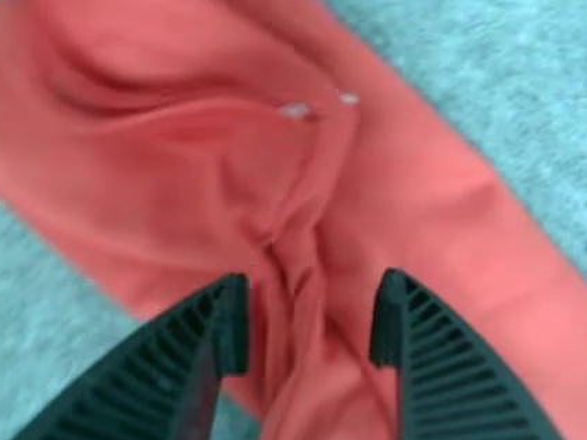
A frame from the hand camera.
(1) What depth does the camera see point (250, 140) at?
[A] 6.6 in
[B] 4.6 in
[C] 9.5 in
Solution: [A]
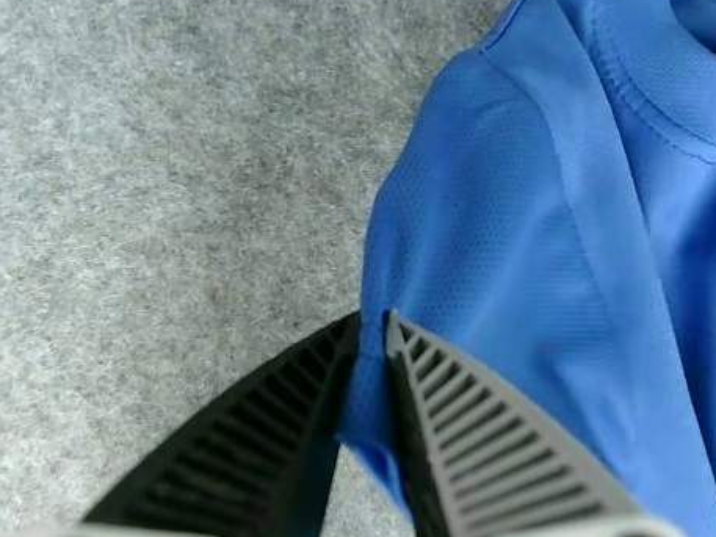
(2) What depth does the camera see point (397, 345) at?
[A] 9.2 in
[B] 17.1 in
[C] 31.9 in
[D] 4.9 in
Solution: [D]
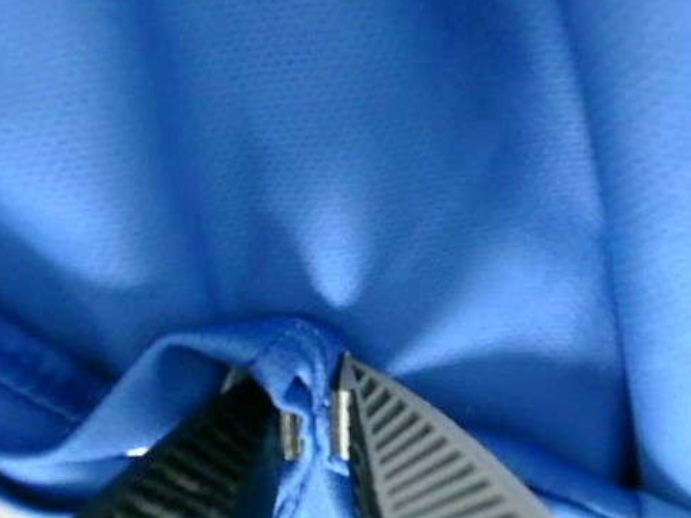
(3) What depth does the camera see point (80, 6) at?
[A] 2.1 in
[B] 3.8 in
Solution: [B]
